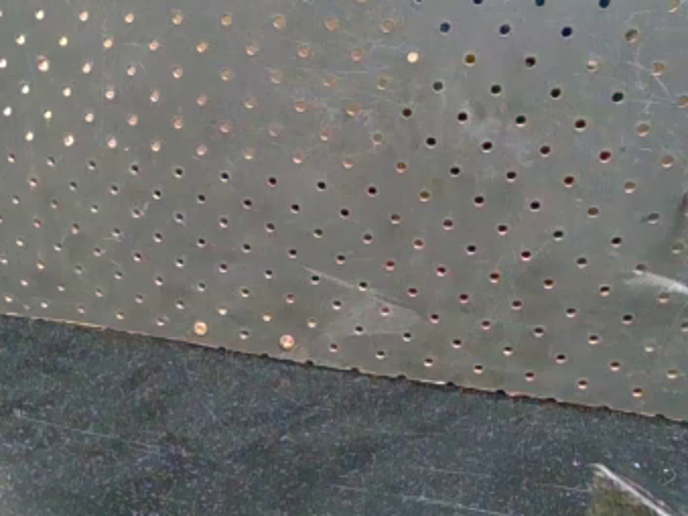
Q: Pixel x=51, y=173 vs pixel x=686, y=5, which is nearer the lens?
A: Pixel x=686, y=5
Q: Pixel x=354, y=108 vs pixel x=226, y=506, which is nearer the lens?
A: Pixel x=226, y=506
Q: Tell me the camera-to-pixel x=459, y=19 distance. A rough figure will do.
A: 31 cm
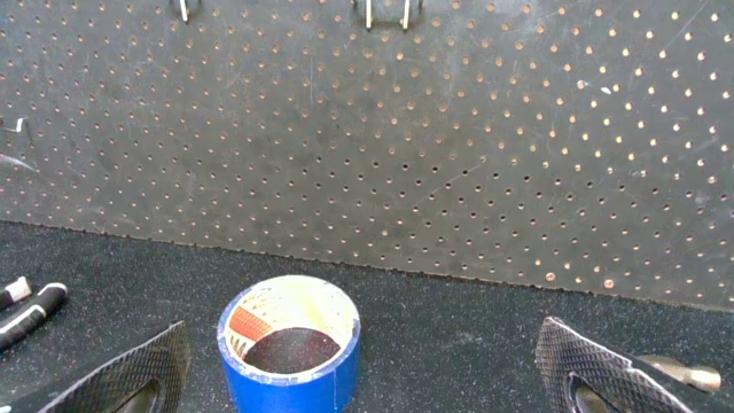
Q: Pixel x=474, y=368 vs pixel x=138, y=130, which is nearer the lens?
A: Pixel x=474, y=368
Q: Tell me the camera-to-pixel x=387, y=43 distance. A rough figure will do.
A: 30 cm
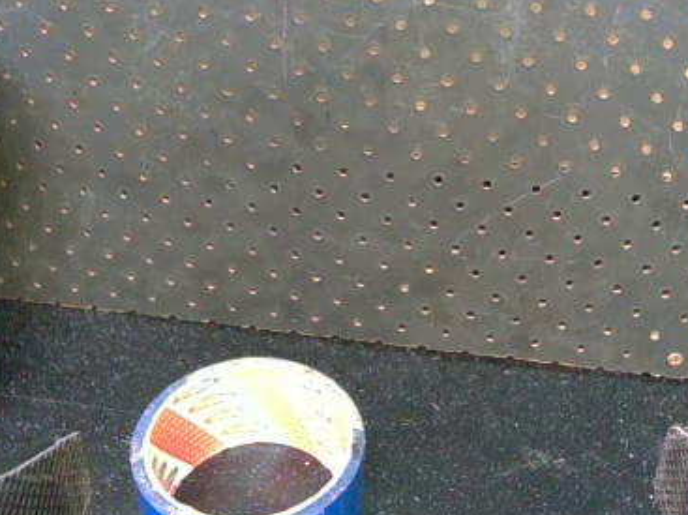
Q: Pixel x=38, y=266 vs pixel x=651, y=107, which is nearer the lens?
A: Pixel x=651, y=107
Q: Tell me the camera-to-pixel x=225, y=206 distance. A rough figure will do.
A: 36 cm
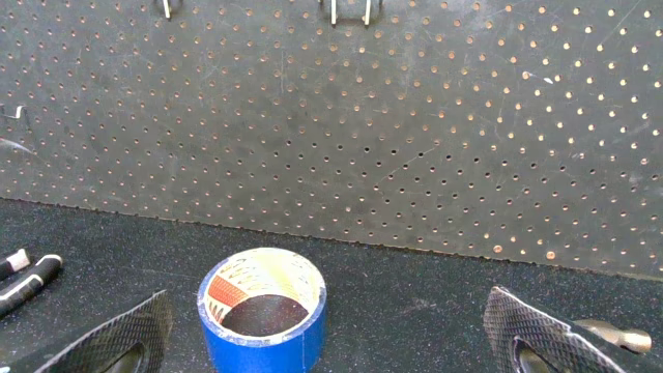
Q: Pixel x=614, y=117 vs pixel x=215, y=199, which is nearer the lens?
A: Pixel x=614, y=117
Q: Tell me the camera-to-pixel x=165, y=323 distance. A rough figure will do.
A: 9 cm
